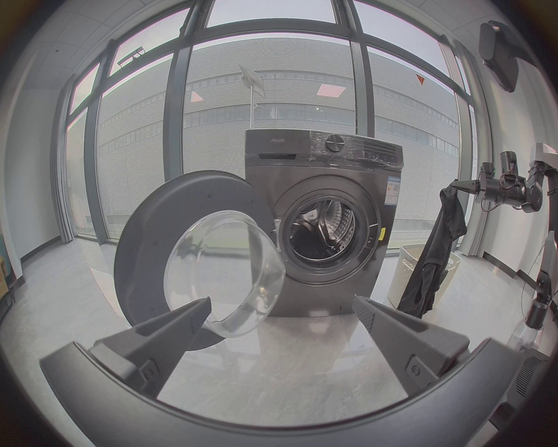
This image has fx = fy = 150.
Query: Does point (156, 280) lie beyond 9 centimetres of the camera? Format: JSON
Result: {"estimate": true}
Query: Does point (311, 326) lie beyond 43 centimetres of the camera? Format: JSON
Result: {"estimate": true}
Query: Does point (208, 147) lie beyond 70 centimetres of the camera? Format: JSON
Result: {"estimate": true}
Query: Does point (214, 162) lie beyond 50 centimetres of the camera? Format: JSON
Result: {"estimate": true}
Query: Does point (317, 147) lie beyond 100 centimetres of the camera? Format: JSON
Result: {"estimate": false}
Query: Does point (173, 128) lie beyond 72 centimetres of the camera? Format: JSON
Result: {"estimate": true}
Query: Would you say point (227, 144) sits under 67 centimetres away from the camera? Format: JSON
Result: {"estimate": false}
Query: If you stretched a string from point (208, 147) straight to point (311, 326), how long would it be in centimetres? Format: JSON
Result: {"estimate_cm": 138.8}
